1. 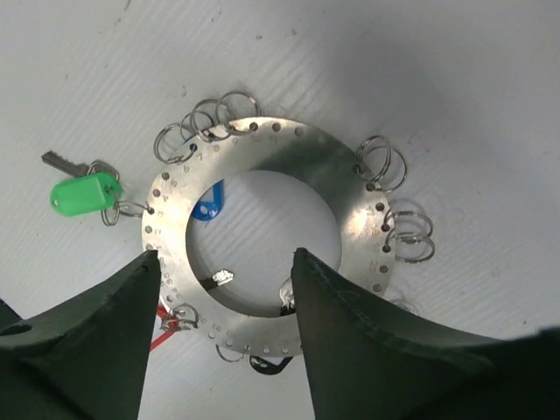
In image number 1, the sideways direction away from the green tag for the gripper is right.
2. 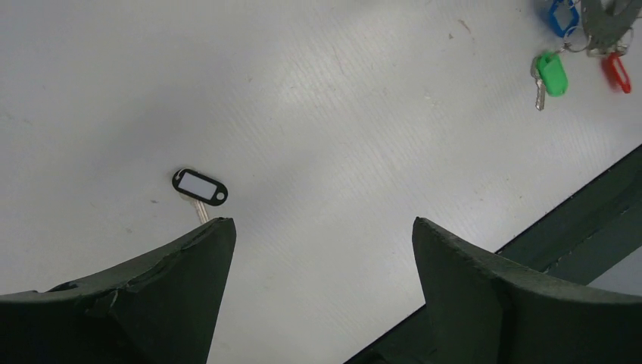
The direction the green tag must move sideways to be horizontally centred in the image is left.
